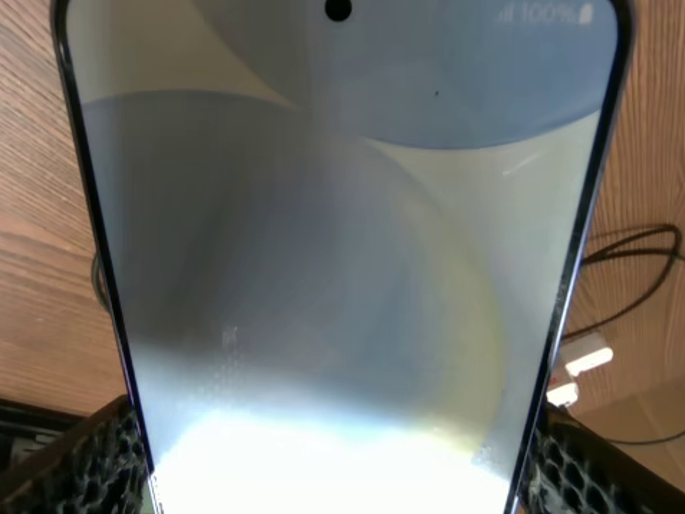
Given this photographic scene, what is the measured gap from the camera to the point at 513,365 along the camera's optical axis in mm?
80

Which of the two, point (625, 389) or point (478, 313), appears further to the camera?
point (625, 389)

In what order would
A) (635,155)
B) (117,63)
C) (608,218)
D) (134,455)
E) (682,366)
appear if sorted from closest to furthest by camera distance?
(117,63) → (134,455) → (635,155) → (608,218) → (682,366)

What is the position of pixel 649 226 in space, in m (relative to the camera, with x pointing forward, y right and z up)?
(0.405, 0.269, 0.027)

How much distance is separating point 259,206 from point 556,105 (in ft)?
0.143

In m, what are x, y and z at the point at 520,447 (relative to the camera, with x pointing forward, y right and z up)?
(0.086, 0.033, -0.035)

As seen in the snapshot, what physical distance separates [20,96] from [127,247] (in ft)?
0.615

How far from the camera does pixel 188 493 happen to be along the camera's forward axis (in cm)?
9.4

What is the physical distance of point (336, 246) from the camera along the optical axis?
72 mm

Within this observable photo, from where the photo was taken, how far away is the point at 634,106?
291 mm

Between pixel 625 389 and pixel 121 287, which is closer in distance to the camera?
pixel 121 287

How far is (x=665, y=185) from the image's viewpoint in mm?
364

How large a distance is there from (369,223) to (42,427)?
19.07 inches

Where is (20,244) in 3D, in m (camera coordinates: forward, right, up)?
(0.273, -0.190, 0.007)

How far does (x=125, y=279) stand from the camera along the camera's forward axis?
0.075 m

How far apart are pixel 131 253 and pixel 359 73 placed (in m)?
0.044

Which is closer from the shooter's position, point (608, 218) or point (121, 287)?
point (121, 287)

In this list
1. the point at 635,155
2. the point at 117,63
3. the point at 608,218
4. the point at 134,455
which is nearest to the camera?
the point at 117,63

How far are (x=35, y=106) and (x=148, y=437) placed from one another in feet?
0.631

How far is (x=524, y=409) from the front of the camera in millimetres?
83

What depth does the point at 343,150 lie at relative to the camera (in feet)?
0.216

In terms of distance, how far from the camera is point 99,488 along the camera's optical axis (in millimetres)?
75

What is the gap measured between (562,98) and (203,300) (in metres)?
0.061
